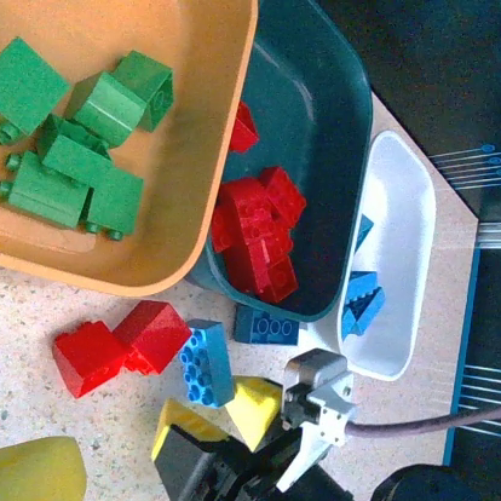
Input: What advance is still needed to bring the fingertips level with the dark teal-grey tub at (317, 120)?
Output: Roughly 42.1cm
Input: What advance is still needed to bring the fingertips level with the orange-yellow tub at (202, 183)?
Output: Roughly 22.4cm
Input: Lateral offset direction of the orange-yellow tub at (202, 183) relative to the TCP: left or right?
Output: Left
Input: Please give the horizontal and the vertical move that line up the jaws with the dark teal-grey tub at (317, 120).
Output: 0.9cm right, 1.1cm up
